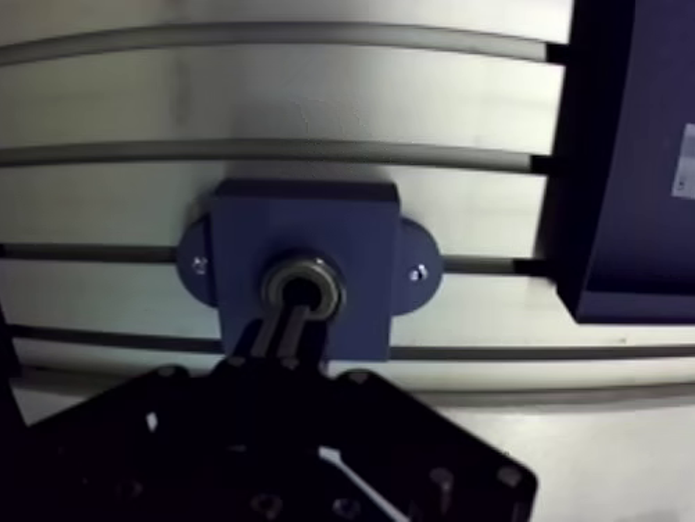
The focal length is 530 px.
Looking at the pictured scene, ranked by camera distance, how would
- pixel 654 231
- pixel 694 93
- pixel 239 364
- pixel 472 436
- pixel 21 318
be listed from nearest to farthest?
pixel 472 436 < pixel 239 364 < pixel 694 93 < pixel 654 231 < pixel 21 318

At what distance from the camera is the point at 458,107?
0.687ft

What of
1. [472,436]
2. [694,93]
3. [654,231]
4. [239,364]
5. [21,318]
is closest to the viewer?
[472,436]

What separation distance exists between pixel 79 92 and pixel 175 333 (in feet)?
0.417

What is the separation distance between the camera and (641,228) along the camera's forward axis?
0.731ft

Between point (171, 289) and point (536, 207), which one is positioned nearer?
point (536, 207)

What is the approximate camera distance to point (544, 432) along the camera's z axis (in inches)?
10.64

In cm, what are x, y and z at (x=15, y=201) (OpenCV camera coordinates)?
(-16.8, -3.0, 23.0)

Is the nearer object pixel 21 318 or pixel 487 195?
pixel 487 195

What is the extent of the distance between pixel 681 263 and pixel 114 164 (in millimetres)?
277

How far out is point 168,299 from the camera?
251mm

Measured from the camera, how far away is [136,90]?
20.8 cm

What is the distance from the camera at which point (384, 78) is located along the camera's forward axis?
20.5cm

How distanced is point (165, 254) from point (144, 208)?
0.088ft

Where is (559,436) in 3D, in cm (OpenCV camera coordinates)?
(11.9, 9.9, 27.2)

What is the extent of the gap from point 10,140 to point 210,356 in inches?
5.92

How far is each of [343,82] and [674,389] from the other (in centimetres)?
25.6

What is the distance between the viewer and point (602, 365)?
0.868 ft

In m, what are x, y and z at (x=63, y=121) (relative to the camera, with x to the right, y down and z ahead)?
(-0.131, -0.064, 0.213)

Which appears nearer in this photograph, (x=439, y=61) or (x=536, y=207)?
(x=439, y=61)

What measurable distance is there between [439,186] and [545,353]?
0.368 feet

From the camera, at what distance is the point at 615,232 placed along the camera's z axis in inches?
8.82

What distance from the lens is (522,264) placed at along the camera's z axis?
9.76 inches
